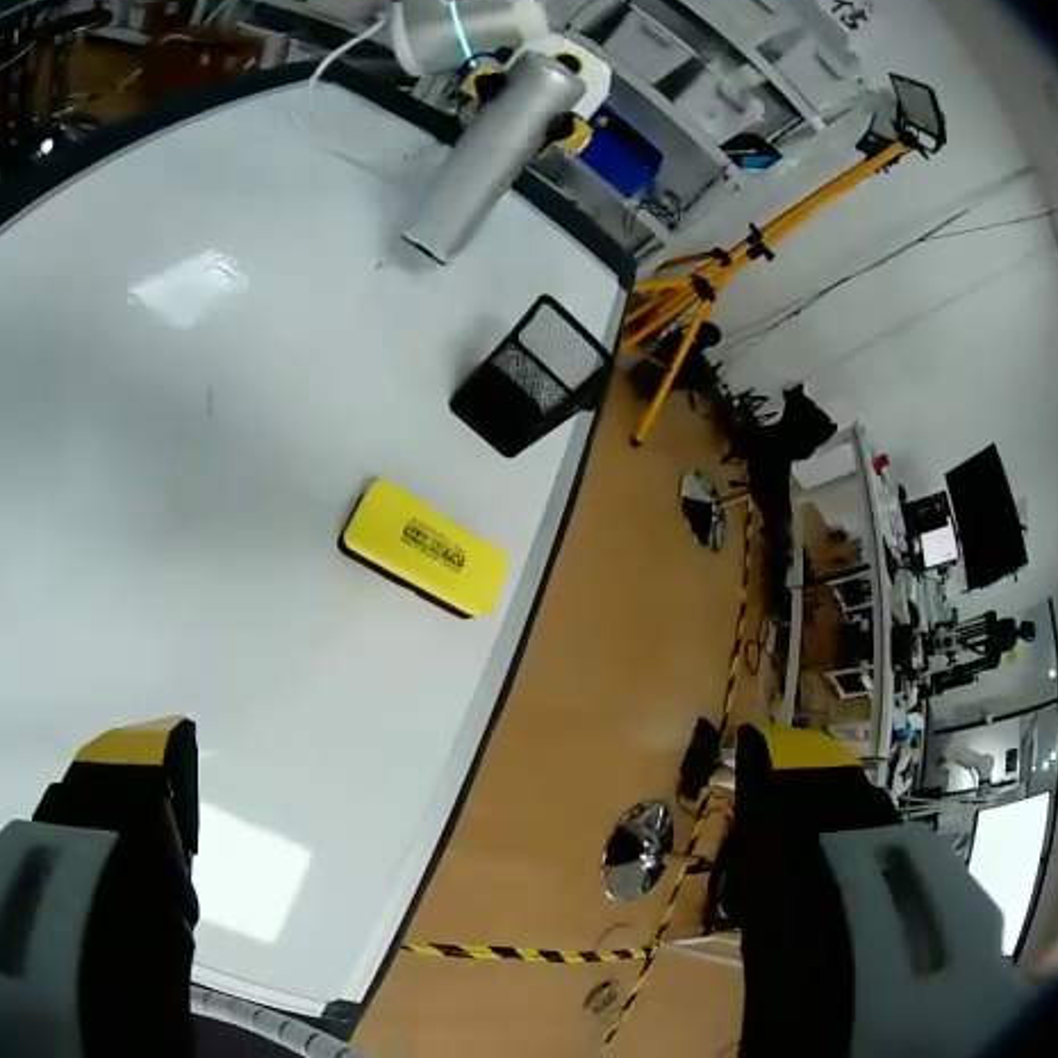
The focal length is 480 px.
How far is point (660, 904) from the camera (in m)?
1.257
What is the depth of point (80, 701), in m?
0.191
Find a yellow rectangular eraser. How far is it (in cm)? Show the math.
Pixel: (397, 535)
Opposite edges: (356, 511), (499, 591)
Span in pixels = √((499 - 356)² + (591 - 511)²) = 164 px
Real span ≈ 10.9 cm
Depth = focal length × real span / span in pixels = 480 × 10.9 / 164 = 31.9 cm
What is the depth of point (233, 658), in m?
0.247
